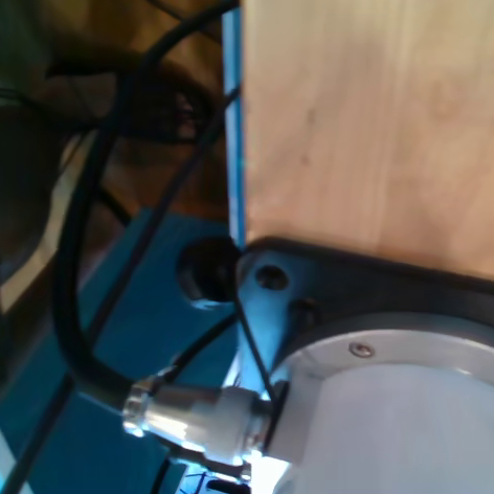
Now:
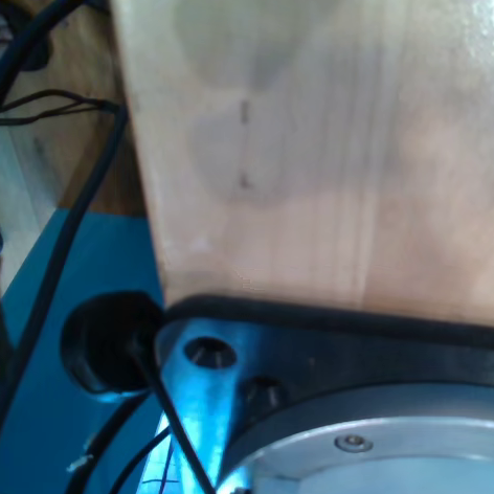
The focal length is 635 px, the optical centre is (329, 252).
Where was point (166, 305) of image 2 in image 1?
[246, 243]
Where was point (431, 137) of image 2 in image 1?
[422, 139]
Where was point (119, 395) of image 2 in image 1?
[209, 303]
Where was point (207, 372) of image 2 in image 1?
[269, 292]
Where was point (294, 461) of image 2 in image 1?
[322, 361]
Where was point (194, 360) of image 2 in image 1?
[260, 283]
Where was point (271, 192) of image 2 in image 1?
[322, 168]
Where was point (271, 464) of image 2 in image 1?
[305, 363]
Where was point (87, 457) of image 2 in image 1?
[173, 367]
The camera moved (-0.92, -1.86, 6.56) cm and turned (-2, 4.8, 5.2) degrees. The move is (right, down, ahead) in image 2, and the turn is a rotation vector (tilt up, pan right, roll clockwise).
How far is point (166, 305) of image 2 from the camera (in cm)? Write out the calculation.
Match in image 1: (246, 243)
Lens distortion: small
With the camera's turn undone = (246, 243) rotated by (2, -4.8, -5.2) degrees = (190, 231)
Parallax in y = 231 − 305 = -74 px
Pixels from centre = 231 − 252 = -21 px
Depth = (focal length × move down − pixels from centre × move ahead) / parallax = (635 × (-1.86) − (-21) × 6.56) / (-74) = (-1181.1 − (-137.76)) / (-74) = -1043.34 / (-74) = 14.1 cm
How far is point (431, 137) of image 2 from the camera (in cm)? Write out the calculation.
Match in image 1: (422, 139)
Lens distortion: small
With the camera's turn undone = (422, 139) rotated by (2, -4.8, -5.2) degrees = (357, 111)
Parallax in x = 357 − 431 = -74 px
Pixels from centre = 357 − 329 = 28 px
Depth = (focal length × move right − pixels from centre × move ahead) / parallax = (635 × (-0.92) − 28 × 6.56) / (-74) = (-584.2 − 183.68) / (-74) = -767.88 / (-74) = 10.4 cm
